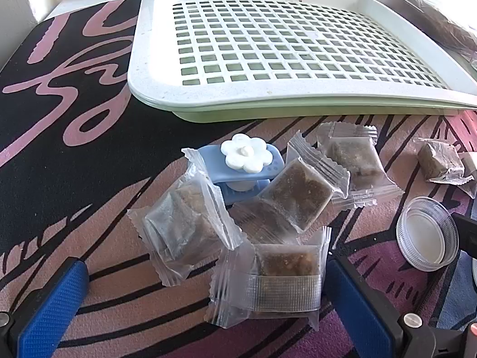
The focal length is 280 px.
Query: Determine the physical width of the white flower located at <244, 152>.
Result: 2.3 cm
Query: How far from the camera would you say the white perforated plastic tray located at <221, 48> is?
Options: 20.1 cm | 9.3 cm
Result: 20.1 cm
